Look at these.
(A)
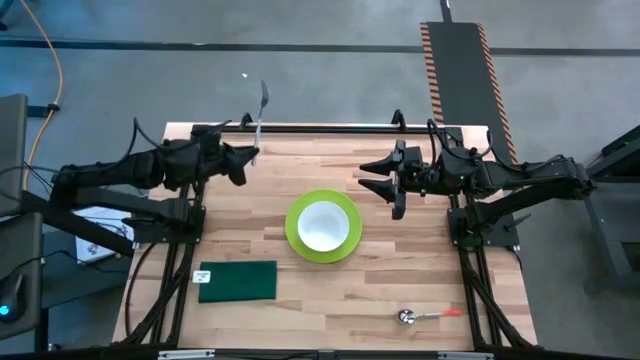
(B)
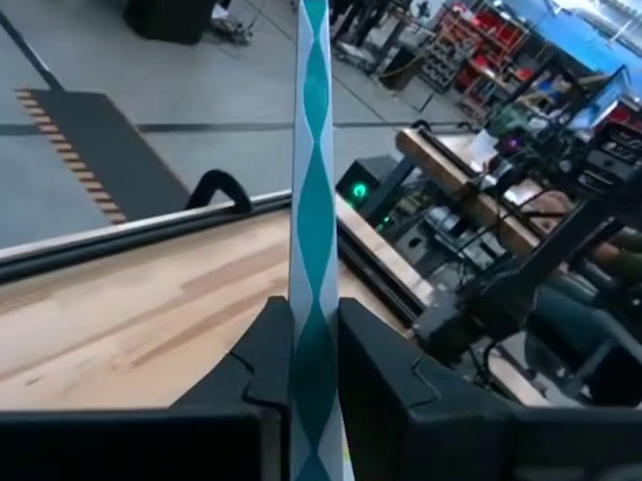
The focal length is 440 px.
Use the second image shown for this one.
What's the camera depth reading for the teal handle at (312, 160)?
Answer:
Around 12 centimeters
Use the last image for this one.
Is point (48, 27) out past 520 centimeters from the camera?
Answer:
No
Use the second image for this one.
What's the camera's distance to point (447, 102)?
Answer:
Around 594 centimeters
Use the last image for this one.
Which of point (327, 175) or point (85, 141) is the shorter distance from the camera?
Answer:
Point (327, 175)
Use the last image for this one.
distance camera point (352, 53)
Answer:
Around 611 centimeters
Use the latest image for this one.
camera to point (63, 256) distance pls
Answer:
Around 47 centimeters
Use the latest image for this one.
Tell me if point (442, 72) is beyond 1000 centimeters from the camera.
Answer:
No
